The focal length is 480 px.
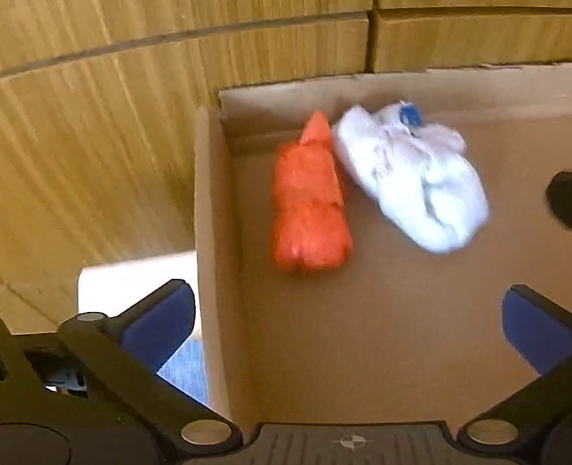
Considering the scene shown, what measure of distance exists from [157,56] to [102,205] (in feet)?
0.536

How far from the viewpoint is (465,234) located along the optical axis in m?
0.236

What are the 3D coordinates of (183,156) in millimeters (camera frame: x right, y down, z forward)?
(-72, -52, 332)

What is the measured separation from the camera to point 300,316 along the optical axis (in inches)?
9.55

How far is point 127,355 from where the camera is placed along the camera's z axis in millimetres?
84

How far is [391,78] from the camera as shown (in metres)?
0.275

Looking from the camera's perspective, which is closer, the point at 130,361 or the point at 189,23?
the point at 130,361

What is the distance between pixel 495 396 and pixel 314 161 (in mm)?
153

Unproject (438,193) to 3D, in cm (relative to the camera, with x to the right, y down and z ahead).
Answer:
(7.6, -1.9, 23.4)

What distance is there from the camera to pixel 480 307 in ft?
0.779

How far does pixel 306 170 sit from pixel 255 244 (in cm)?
4.9

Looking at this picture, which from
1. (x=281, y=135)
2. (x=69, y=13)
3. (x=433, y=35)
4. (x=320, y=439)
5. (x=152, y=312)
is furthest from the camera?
(x=281, y=135)

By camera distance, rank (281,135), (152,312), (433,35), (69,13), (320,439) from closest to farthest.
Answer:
(320,439)
(152,312)
(69,13)
(433,35)
(281,135)

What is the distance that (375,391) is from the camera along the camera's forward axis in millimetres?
218

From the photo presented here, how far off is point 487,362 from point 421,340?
0.118 ft

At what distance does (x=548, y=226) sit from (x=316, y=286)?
5.61 inches

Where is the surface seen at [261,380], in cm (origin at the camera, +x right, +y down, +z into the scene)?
(-1.3, 7.2, 22.8)

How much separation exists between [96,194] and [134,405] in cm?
32.1

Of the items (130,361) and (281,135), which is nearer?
(130,361)

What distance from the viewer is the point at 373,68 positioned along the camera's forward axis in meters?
0.275

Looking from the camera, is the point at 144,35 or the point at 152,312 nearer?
the point at 152,312

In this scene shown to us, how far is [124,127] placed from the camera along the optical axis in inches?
11.82

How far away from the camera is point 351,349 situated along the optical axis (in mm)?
230
